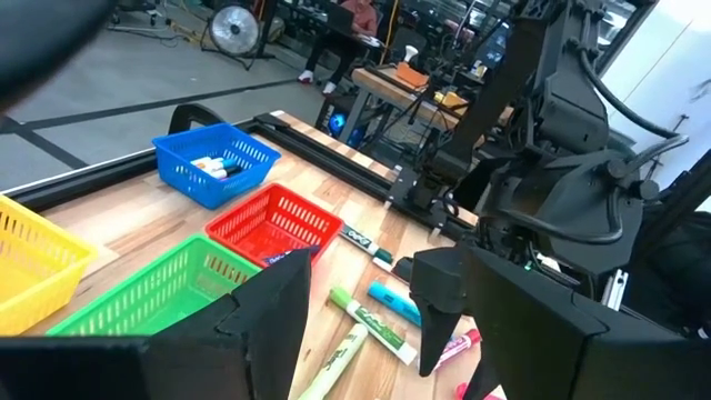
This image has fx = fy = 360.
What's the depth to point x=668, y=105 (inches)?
About 134.5 in.
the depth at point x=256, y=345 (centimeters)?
6.3 cm.
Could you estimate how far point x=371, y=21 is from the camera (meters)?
It's about 3.709 m away.
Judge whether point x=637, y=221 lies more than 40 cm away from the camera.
no
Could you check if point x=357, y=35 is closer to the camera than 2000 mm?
no
